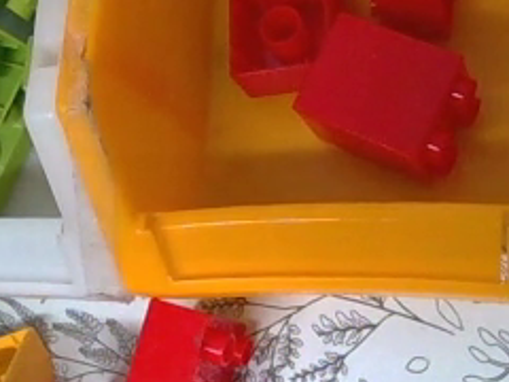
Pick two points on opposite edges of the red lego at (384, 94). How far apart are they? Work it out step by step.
True size: about 4.6 cm
Opposite edges: (313, 66), (465, 127)
Size in the image = sqrt((465 - 313)^2 + (127 - 66)^2) = 164 px
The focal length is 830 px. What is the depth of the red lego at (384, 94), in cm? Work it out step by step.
Depth = focal length * true size / size in the image = 830 * 4.6 / 164 = 23.3 cm
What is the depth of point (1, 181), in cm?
29.0
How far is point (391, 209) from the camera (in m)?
0.206
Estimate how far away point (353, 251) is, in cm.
21.3
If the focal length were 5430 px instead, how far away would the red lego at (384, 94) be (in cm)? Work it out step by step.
Depth = focal length * true size / size in the image = 5430 * 4.6 / 164 = 152.3 cm
